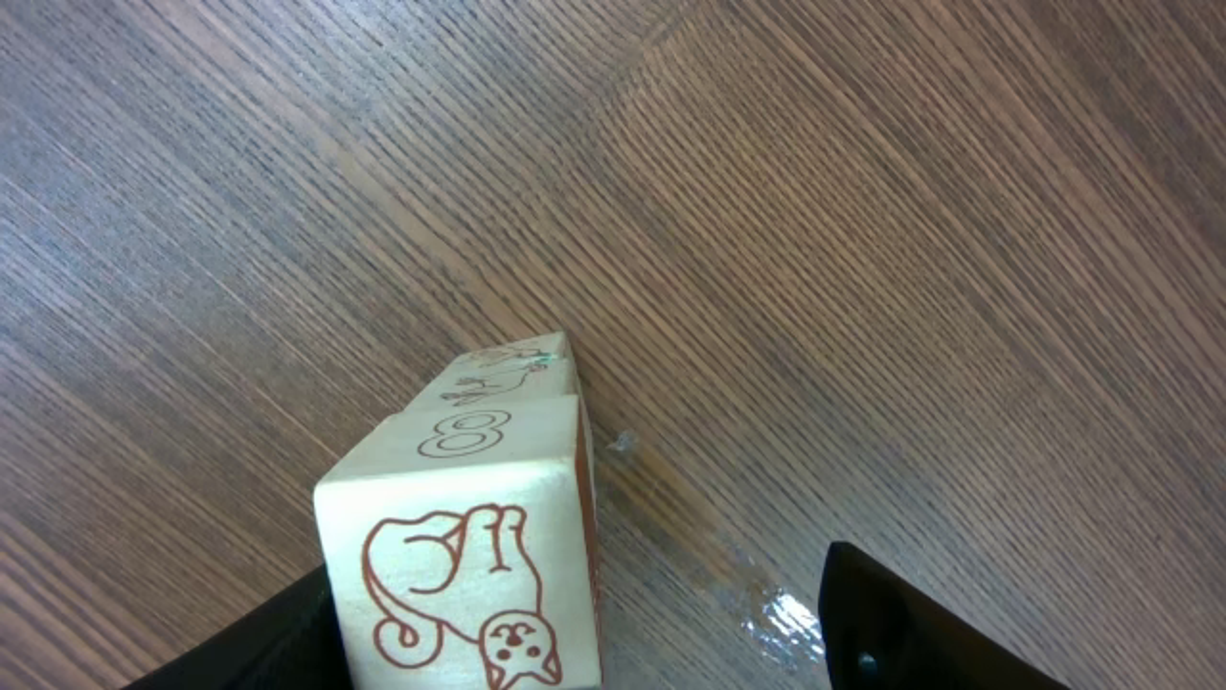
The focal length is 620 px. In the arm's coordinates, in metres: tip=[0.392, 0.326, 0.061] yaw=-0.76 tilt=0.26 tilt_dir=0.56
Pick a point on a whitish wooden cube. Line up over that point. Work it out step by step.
Whitish wooden cube: at (453, 505)
Spot straight below the gripper: (606, 571)
Gap right in the image ≈ -0.019 m
Gap up in the image ≈ 0.020 m
Image right, in the arm's axes = (cos(yaw), sin(yaw)) = (cos(-0.76), sin(-0.76)) = (0.725, -0.689)
Image up, in the arm's axes = (-sin(yaw), cos(yaw)) = (0.689, 0.725)
Move = gap right × image right + gap up × image up = -0.019 × (0.725, -0.689) + 0.020 × (0.689, 0.725) = (0.000, 0.028) m
Target = tip + move = (0.392, 0.326) + (0.000, 0.028) = (0.392, 0.354) m
Distance to move = √(0.000² + 0.028²) = 0.028 m
Lined up before the move (within 0.02 m)? 0.028 ≥ 0.02, so no
